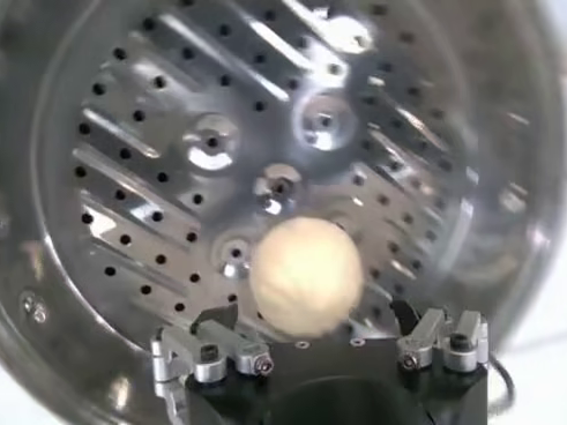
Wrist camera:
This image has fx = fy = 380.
Depth estimate for the spot at (372, 241), please. In cm, please. Roughly is fine. Answer: 26
The spot at (29, 191) is it farther from camera than the spot at (125, 336)? Write 1 for yes and 0 for no. Answer: 0
From the camera's point of view, which is nearer: the spot at (334, 363) or the baozi at (305, 278)? Answer: spot at (334, 363)
From where this photo was taken, how far away is the spot at (74, 368) in cm? Roughly is fine. Answer: 20
Looking at this photo, what's the depth of the spot at (409, 281) in cm? Roughly is fine. Answer: 27
In this picture, how far from the camera is the spot at (186, 306) in cm? Roughly is fine. Answer: 25
how far is the spot at (29, 191) from the baozi at (305, 278) in real life
In cm, please. Roughly is fine. Answer: 15
